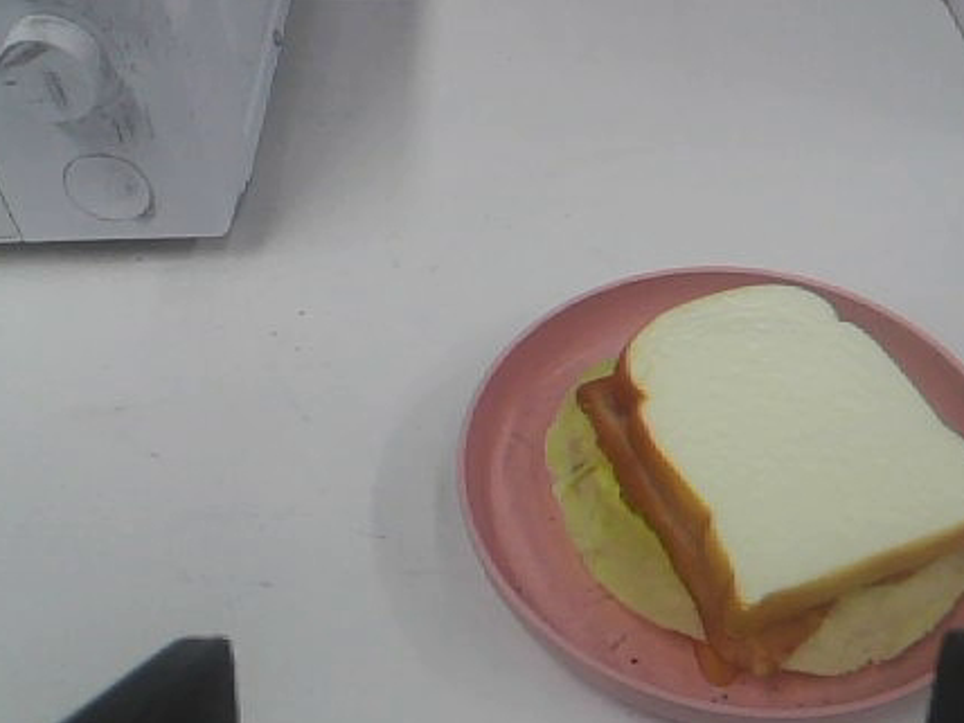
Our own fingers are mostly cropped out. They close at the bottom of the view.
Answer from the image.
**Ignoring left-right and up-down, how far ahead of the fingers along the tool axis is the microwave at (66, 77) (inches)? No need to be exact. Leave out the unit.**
14

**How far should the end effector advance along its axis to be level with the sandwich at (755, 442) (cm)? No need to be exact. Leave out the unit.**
26

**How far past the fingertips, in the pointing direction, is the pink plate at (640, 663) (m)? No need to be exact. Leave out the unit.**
0.23

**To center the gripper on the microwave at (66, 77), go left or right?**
left

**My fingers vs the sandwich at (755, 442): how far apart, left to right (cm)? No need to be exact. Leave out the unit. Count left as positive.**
-7

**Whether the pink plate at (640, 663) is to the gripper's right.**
Yes

